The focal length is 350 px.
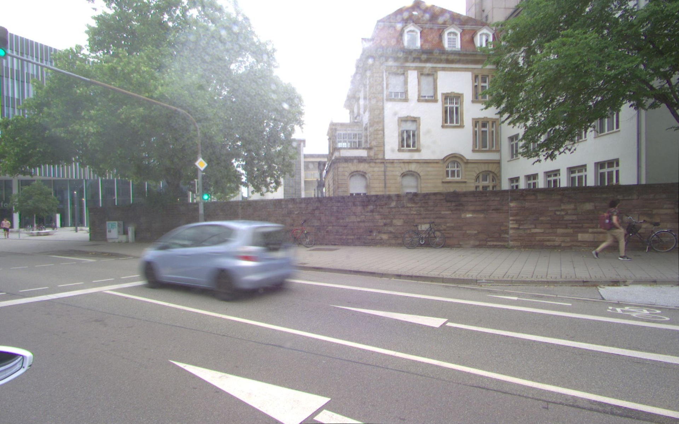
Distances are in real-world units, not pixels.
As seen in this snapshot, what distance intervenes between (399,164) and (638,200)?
19900mm

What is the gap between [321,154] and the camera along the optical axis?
5968 cm

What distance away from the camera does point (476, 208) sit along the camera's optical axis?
14.0 metres

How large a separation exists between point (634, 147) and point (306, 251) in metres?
20.7

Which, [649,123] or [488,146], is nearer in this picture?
[649,123]

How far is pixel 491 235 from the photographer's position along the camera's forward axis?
45.3 ft

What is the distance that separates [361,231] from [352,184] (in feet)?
50.2

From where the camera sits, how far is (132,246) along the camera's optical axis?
749 inches

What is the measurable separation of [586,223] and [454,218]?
4559 mm

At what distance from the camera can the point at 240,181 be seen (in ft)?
90.1

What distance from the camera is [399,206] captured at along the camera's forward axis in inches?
597

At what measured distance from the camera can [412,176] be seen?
31.4 metres

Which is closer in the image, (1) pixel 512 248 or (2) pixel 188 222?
(1) pixel 512 248

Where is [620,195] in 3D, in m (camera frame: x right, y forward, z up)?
(9.85, 12.19, 0.77)

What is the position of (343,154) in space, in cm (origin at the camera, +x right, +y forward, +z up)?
(31, 3047, 544)

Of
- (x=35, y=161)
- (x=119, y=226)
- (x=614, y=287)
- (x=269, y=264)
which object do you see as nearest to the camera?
(x=269, y=264)

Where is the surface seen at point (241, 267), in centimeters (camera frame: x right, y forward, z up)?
(-178, 626, -85)

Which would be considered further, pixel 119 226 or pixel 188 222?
pixel 119 226

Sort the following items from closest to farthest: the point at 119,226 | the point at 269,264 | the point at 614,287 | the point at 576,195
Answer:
1. the point at 269,264
2. the point at 614,287
3. the point at 576,195
4. the point at 119,226

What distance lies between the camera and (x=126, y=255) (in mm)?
16248

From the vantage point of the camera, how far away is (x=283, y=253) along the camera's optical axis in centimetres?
648

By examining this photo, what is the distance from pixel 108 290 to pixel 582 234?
14825mm

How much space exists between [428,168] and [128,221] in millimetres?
23804
